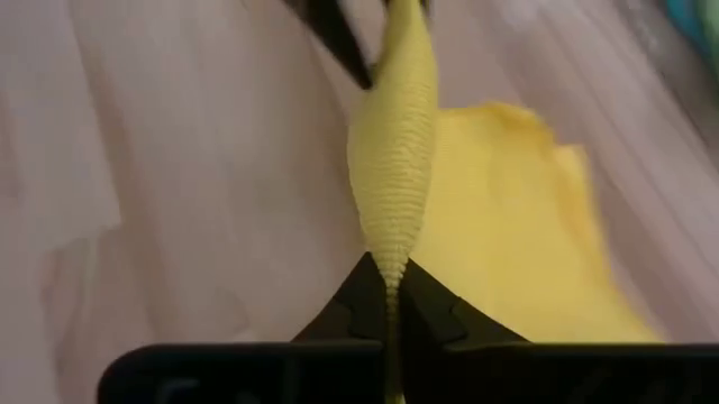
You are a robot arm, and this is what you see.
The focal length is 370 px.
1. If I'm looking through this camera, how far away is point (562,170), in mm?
Its depth is about 223mm.
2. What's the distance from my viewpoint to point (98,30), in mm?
Roughly 231mm from the viewpoint.
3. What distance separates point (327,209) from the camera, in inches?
Close to 8.1in.
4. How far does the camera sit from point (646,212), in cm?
21.9cm or so.
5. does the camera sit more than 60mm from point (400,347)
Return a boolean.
true
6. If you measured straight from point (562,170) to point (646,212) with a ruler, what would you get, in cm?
Somewhere around 5.6cm.
